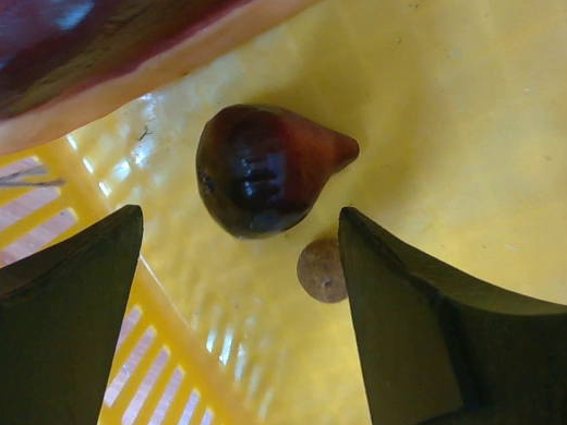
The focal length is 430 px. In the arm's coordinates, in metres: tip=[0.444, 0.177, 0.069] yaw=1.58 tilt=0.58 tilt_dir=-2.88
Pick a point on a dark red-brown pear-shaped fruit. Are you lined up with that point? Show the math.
Dark red-brown pear-shaped fruit: at (261, 169)
Where the gripper would land: (239, 217)
Error right in the picture ≈ 0.008 m
Error up in the picture ≈ 0.019 m
Picture right, in the arm's axes = (cos(yaw), sin(yaw)) = (cos(1.58), sin(1.58)) = (-0.009, 1.000)
Picture up, in the arm's axes = (-sin(yaw), cos(yaw)) = (-1.000, -0.009)
Move = error right * picture right + error up * picture up = 0.008 * (-0.009, 1.000) + 0.019 * (-1.000, -0.009) = (-0.019, 0.008) m
Goal = tip + move = (0.444, 0.177) + (-0.019, 0.008) = (0.425, 0.185) m
Distance to move = sqrt((-0.019)^2 + 0.008^2) = 0.021 m
Lined up (within 0.02 m)? 0.021 >= 0.02, so no
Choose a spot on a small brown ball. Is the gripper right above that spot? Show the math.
Small brown ball: at (322, 270)
Where the gripper would land: (239, 217)
Error right in the picture ≈ 0.030 m
Error up in the picture ≈ -0.033 m
Picture right, in the arm's axes = (cos(yaw), sin(yaw)) = (cos(1.58), sin(1.58)) = (-0.009, 1.000)
Picture up, in the arm's axes = (-sin(yaw), cos(yaw)) = (-1.000, -0.009)
Move = error right * picture right + error up * picture up = 0.030 * (-0.009, 1.000) + (-0.033) * (-1.000, -0.009) = (0.033, 0.030) m
Goal = tip + move = (0.444, 0.177) + (0.033, 0.030) = (0.477, 0.207) m
Distance to move = sqrt(0.033^2 + 0.030^2) = 0.045 m
Lined up (within 0.02 m)? 0.045 >= 0.02, so no
